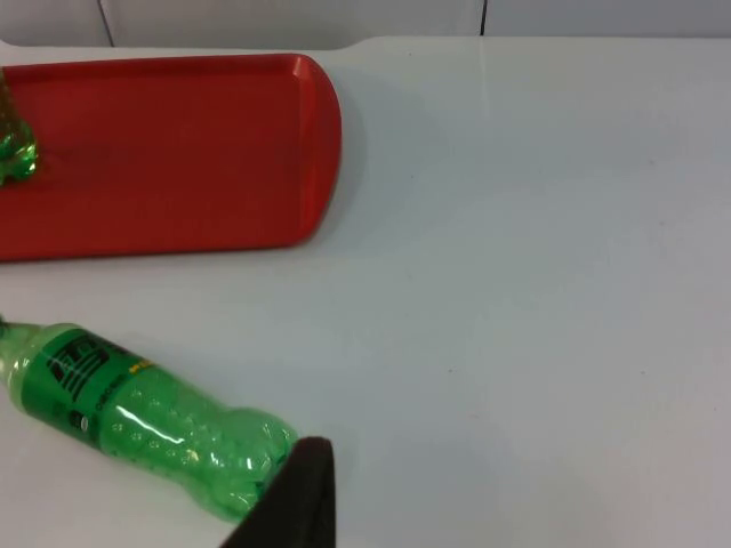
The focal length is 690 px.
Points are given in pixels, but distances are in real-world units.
line length the spot at (586, 232) to the spot at (597, 19):
12 inches
additional distance the spot at (55, 39) beyond the spot at (360, 338):
11 inches
the spot at (597, 19) range from camera:
28 inches
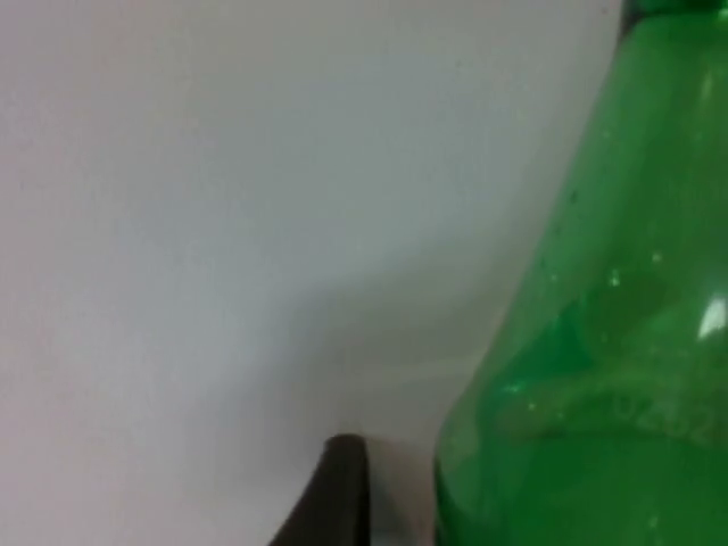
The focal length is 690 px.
line length the spot at (540, 79) to the spot at (30, 129):
3 inches
the spot at (441, 130) range from camera:
4 inches
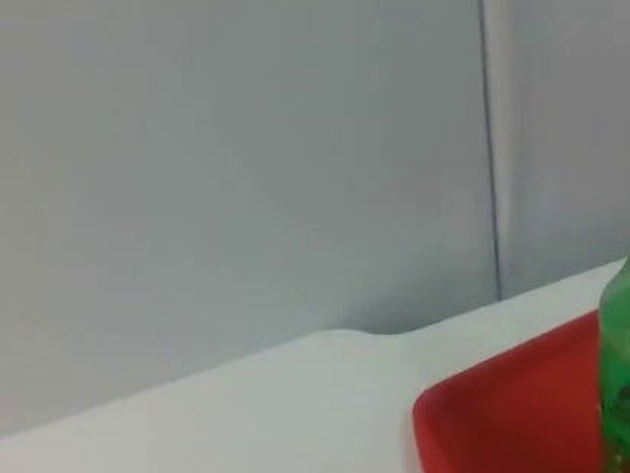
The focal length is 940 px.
line length the spot at (475, 138) to the spot at (242, 444):
10 inches
the spot at (242, 444) range from camera:
23 inches
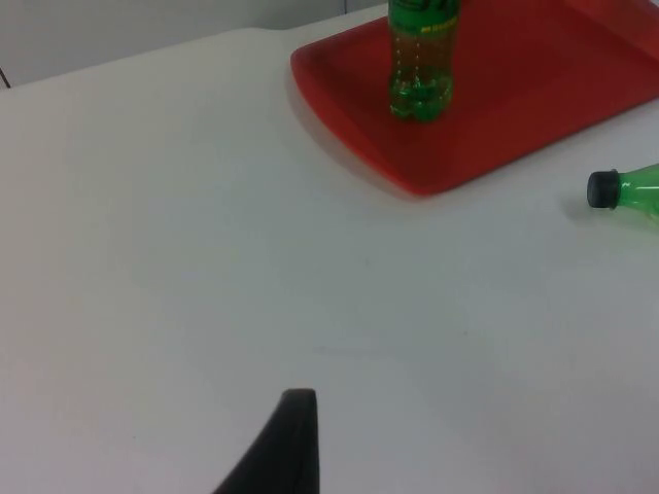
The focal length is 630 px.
line length the spot at (392, 467) to the spot at (554, 323):
6 inches
the spot at (629, 228) range from camera:
20 inches
